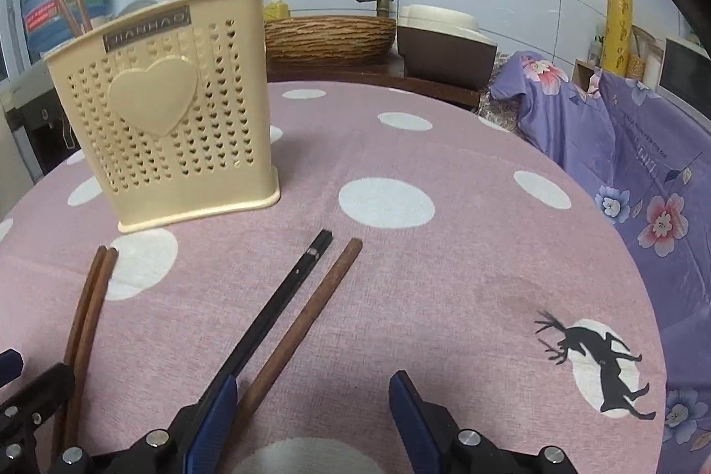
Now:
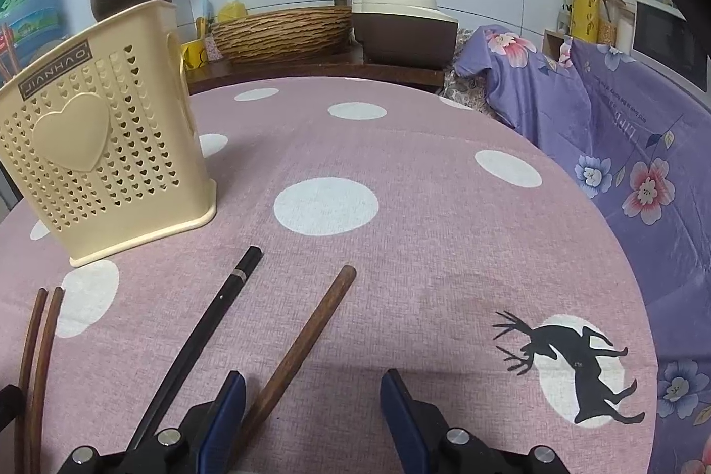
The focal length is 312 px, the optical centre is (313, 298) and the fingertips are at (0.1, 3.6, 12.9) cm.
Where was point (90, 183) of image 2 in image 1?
[160, 148]
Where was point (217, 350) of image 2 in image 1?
[291, 322]
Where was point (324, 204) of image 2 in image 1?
[385, 202]
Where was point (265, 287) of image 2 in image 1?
[337, 268]
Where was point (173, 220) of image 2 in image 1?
[239, 198]
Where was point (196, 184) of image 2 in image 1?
[266, 166]
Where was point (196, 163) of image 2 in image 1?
[266, 146]
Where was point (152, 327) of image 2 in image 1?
[219, 295]
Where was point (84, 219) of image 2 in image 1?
[145, 184]
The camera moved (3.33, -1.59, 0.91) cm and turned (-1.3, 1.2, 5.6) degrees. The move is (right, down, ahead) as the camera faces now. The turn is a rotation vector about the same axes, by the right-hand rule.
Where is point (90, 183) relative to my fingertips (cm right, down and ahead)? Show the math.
Match in image 1: (160, 148)
Lens distortion: too large to triangulate
Depth by eye ≈ 15.2 cm
Right of the camera ≈ -14.3 cm
Down from the camera ≈ -7.4 cm
Offset = (right, down, depth) − fingertips = (-14.3, -7.4, 15.2) − (0.1, 3.6, 12.9) = (-14.4, -11.0, 2.3) cm
Is that point where the fingertips would close? no
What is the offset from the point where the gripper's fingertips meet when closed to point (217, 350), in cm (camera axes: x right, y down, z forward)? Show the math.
Match in image 1: (291, 322)
Lens distortion: small
With the camera's turn undone = (291, 322) rotated by (1.3, -1.2, -5.6) degrees = (287, 317)
Parallax in x = 287 − 217 = 70 px
Pixels from centre = 287 − 313 = -26 px
Depth = (focal length × move right − pixels from centre × move ahead) / parallax = (312 × 3.33 − (-26) × 0.91) / 70 = (1038.96 − (-23.66)) / 70 = 1062.62 / 70 = 15.2 cm
Right of the camera ≈ -4.9 cm
Down from the camera ≈ 2.7 cm
Offset = (right, down, depth) − fingertips = (-4.9, 2.7, 15.2) − (0.1, 3.6, 12.9) = (-5.0, -0.9, 2.3) cm
Is that point where the fingertips would close? no
